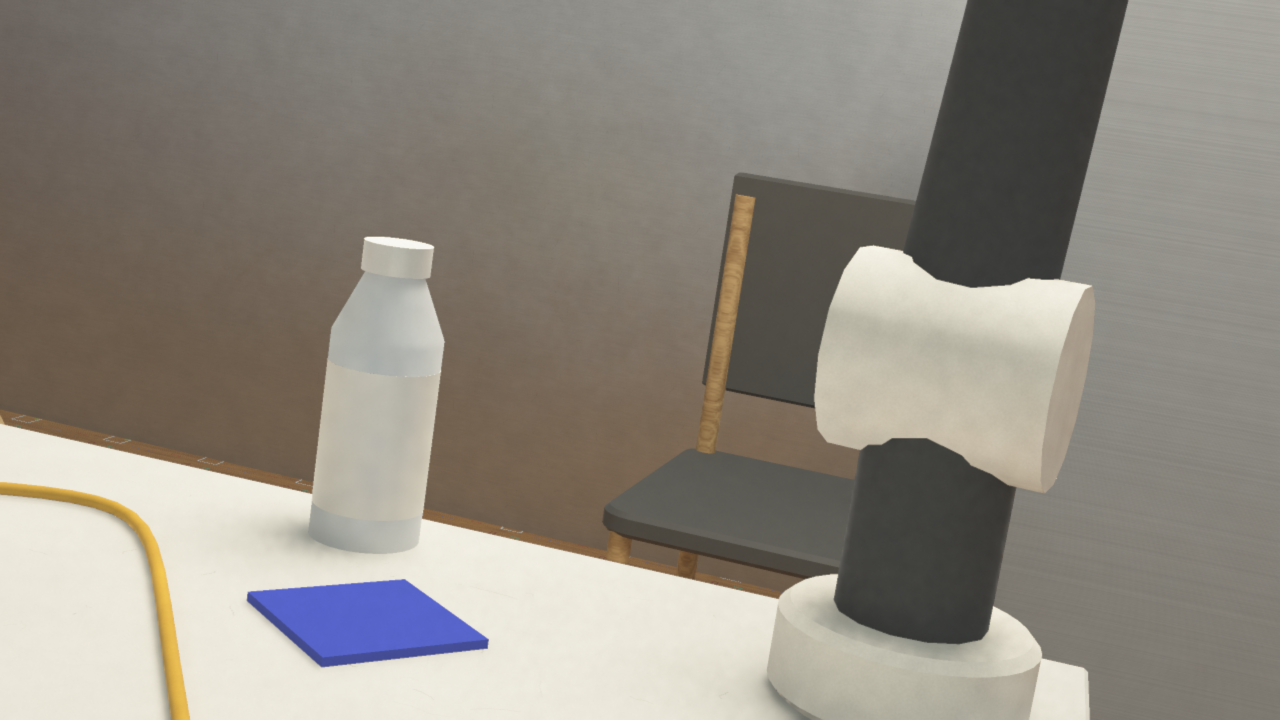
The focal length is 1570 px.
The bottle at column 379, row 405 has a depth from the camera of 67.0 cm.
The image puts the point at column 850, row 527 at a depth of 58.7 cm.
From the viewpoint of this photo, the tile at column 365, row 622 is 59.1 cm away.
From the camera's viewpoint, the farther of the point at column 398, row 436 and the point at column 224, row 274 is the point at column 224, row 274.
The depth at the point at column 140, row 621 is 56.9 cm.
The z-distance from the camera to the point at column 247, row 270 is 339.7 cm.
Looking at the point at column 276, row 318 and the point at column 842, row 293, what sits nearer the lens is the point at column 842, row 293.
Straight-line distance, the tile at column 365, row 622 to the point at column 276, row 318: 288.8 cm.
